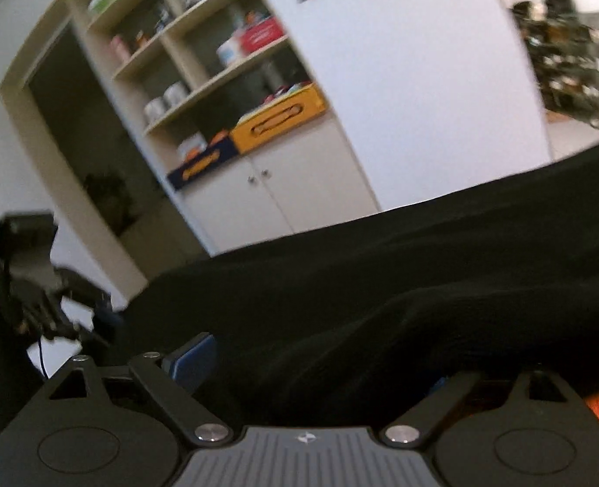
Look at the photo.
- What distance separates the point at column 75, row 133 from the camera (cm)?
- About 251.4 cm.
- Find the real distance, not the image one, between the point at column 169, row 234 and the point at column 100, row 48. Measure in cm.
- About 199.4 cm.
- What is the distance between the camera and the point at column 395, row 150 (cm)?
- About 124.2 cm.
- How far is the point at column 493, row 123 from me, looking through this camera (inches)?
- About 43.3 in.
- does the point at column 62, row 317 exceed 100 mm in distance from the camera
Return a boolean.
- True
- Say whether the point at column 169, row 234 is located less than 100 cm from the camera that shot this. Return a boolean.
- False
